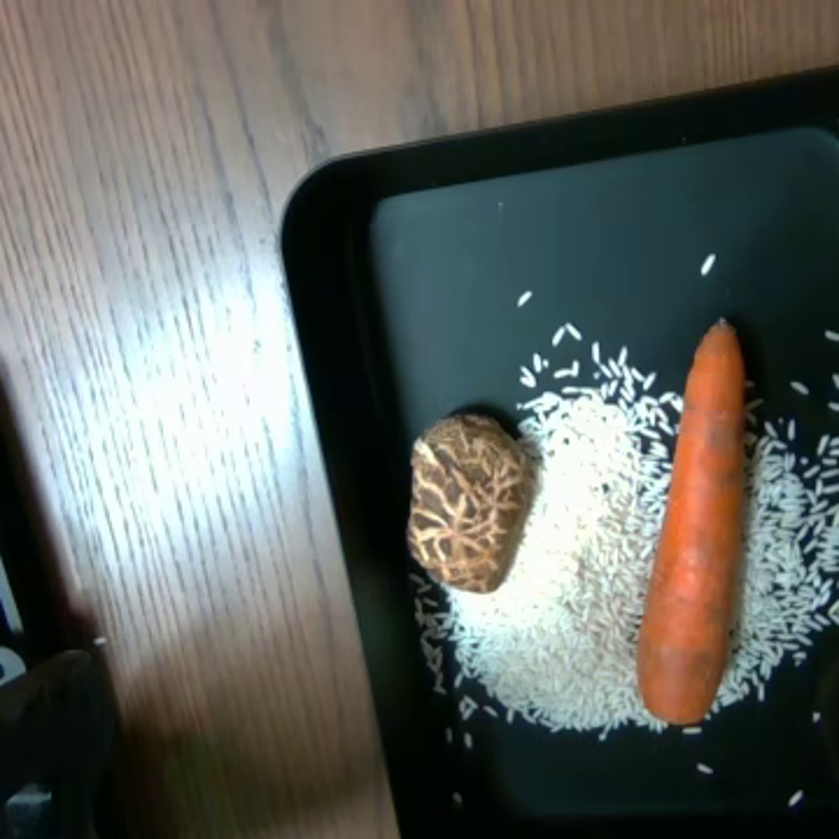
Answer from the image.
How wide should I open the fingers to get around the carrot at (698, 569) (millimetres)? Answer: I'd estimate 25 millimetres.
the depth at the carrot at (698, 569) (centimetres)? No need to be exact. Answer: Approximately 25 centimetres.
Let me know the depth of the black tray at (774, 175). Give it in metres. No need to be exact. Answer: About 0.24 metres from the camera.
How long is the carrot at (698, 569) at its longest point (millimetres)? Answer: around 133 millimetres
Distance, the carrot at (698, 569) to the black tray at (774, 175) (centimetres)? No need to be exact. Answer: About 13 centimetres, straight-line.
